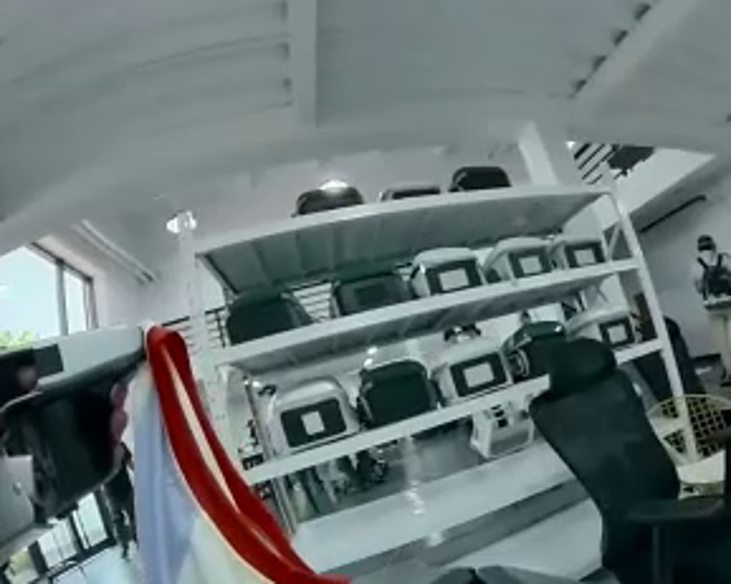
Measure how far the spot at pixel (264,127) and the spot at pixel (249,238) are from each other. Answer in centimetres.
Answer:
approx. 109.3 cm
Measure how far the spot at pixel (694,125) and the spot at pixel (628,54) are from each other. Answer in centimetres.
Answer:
approx. 157.5 cm
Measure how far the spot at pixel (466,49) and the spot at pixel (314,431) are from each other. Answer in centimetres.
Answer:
approx. 225.8 cm
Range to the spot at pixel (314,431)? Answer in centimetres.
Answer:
approx. 145.9 cm
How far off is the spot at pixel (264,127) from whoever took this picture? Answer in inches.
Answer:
approx. 91.6 in
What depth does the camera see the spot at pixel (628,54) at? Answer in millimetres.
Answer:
approx. 2013 mm
